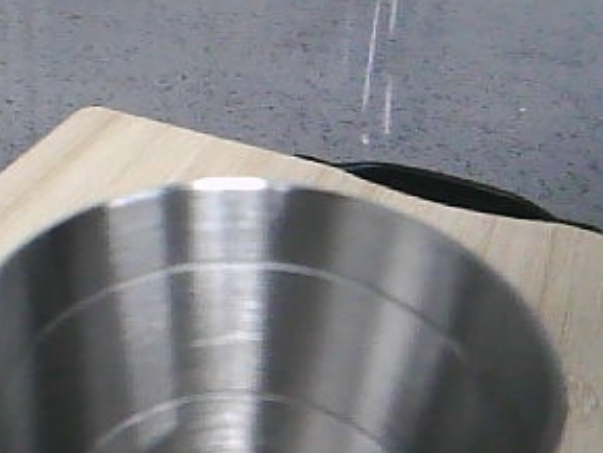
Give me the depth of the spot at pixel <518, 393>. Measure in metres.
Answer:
About 0.106 m
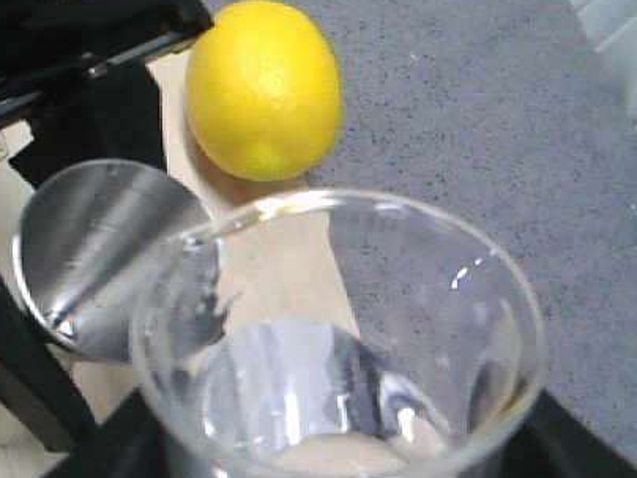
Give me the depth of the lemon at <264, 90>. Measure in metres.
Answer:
About 0.293 m
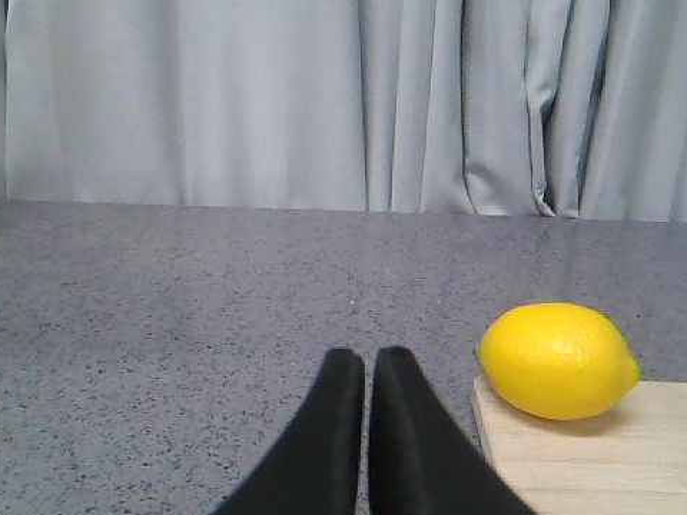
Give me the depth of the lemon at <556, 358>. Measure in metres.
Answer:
About 0.393 m
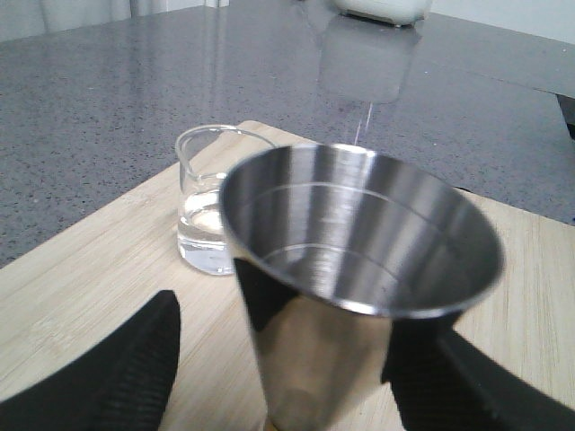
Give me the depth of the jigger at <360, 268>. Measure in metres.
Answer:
About 0.113 m
